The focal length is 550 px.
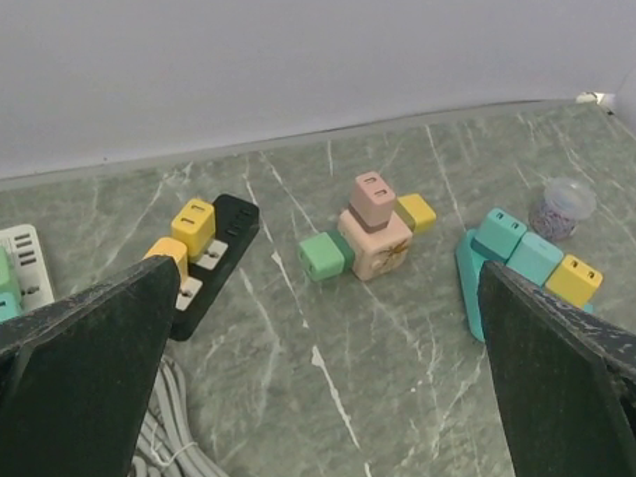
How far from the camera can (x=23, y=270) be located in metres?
0.497

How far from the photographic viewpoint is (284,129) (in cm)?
70.1

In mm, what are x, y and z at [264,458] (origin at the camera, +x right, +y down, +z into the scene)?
(-42, 175, 449)

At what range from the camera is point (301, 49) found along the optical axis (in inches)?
24.19

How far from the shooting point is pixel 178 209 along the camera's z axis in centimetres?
60.6

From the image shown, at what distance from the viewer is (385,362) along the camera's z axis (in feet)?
1.692

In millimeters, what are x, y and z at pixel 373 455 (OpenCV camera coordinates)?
(47, 179, 460)

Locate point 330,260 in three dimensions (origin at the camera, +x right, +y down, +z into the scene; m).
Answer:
(0.013, 0.021, 0.542)

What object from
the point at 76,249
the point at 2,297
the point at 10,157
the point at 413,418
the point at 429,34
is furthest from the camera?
the point at 429,34

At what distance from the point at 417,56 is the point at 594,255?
0.328 metres

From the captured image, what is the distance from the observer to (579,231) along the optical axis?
25.99 inches

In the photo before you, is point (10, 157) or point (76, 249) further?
point (10, 157)

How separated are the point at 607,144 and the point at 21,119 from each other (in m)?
0.768

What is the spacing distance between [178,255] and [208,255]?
6.0 centimetres

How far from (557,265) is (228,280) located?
1.056ft

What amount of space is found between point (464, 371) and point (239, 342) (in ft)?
0.699

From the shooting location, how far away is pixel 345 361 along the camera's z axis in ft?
1.681

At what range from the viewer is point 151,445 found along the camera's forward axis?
1.371 ft

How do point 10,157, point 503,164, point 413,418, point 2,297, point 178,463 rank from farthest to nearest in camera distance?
point 503,164 > point 10,157 > point 413,418 > point 2,297 > point 178,463

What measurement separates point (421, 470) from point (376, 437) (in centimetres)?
4.5

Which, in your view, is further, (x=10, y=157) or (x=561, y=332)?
(x=10, y=157)

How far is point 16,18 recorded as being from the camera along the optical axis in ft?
1.586

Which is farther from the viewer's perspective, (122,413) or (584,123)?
(584,123)
